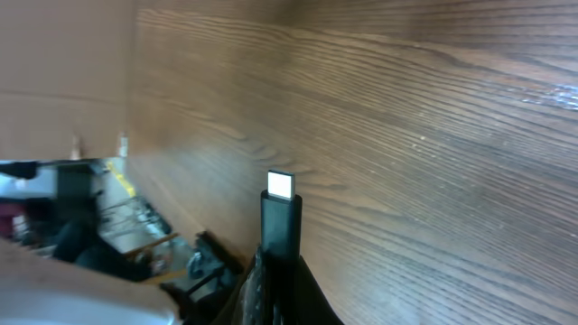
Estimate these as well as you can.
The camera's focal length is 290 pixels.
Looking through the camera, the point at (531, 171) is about twenty-three centimetres away.
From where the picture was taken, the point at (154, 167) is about sixty-eight centimetres away.
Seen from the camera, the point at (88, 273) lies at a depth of twenty-seven centimetres.
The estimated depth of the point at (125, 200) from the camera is three hundred twenty-six centimetres.
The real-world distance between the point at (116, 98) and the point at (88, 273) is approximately sixty-two centimetres.
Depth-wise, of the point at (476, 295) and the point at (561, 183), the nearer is the point at (561, 183).
